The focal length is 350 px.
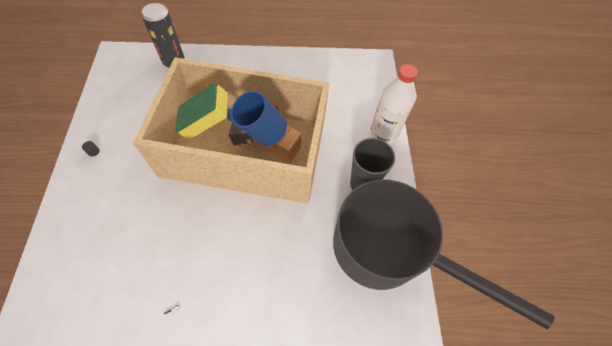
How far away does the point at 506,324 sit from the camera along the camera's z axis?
47.07 inches

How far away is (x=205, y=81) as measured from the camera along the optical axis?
0.70 metres

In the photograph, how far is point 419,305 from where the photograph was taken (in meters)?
0.59

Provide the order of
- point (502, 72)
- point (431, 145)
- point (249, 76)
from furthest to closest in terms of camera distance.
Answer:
point (502, 72)
point (431, 145)
point (249, 76)

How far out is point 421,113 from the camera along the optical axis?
1.63m

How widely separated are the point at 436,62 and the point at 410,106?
4.381 ft

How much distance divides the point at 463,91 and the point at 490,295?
1.43 m

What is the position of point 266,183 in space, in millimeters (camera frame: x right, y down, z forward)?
(-71, 18, 623)

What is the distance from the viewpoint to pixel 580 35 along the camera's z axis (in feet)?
6.35

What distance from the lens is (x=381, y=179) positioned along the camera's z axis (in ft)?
1.95

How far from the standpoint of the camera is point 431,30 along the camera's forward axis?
1.91m

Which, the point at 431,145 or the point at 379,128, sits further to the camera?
the point at 431,145

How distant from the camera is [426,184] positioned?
145.1 cm

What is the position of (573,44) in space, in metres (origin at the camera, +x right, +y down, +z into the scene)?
(1.468, -0.704, 1.900)

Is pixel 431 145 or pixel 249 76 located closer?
pixel 249 76

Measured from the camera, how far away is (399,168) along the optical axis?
0.71m

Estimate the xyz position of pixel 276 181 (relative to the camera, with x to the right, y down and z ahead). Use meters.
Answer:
(-0.051, 0.015, 0.610)

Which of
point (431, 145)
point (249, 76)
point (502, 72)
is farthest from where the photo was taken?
point (502, 72)

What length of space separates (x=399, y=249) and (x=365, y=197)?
11.2cm

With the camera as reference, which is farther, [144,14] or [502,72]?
[502,72]

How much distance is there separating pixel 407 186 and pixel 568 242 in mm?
1178

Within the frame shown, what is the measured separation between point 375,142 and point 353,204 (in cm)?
12.1

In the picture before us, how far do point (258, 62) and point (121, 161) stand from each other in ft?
1.24
